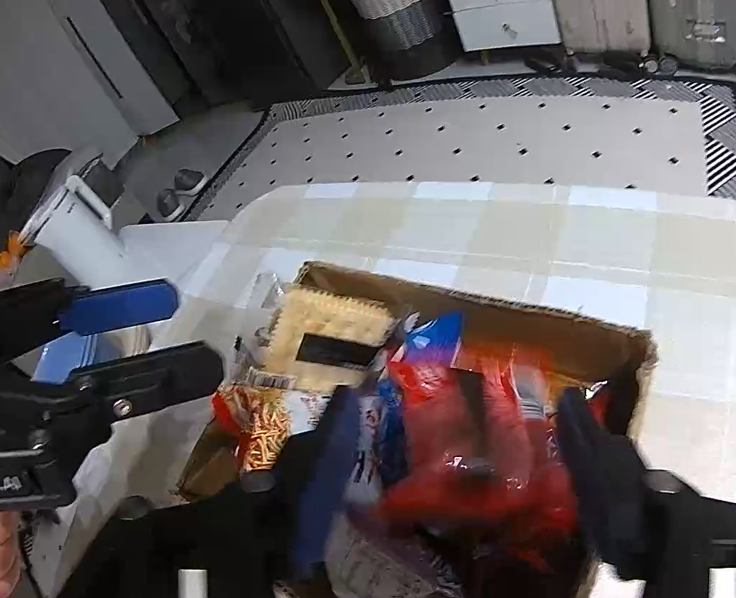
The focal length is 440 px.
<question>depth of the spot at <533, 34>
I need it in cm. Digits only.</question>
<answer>122.9</answer>
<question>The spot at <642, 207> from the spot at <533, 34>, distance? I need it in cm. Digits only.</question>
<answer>128.8</answer>
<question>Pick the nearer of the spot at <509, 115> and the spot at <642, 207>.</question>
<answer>spot at <642, 207></answer>
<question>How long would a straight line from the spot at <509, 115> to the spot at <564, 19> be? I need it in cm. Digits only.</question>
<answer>40.3</answer>
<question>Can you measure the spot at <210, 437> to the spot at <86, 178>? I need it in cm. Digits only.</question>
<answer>175.2</answer>
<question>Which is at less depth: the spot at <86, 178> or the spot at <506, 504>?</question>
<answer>spot at <506, 504></answer>
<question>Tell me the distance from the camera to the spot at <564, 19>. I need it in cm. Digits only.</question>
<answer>112.2</answer>
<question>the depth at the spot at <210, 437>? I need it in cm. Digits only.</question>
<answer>21.7</answer>
